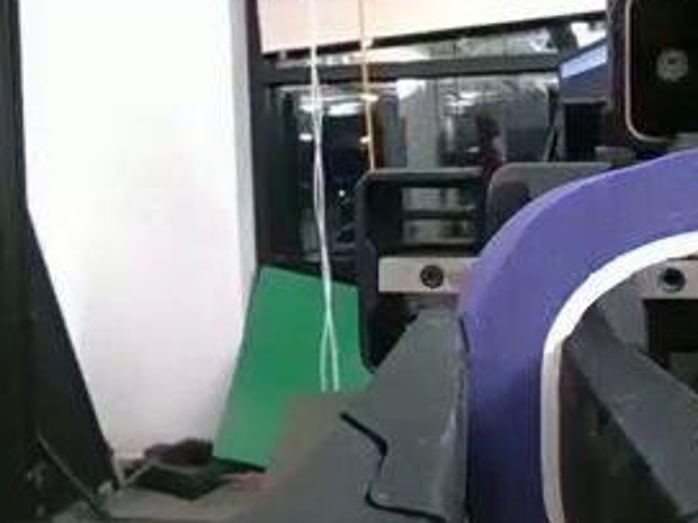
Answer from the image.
Report the depth value at the spot at pixel (490, 14). A rough figure will do. Say it as you would aloud.

Fourteen feet

Report the depth value at the spot at pixel (292, 248). A rough figure will do. Say it as you would aloud.

Fifteen feet

Report the depth value at the spot at pixel (292, 313). A rough figure will do. Say it as you would aloud.

Fourteen feet

Report the depth value at the spot at pixel (155, 140). A rough figure will do. Say it as you would aloud.

Thirteen feet

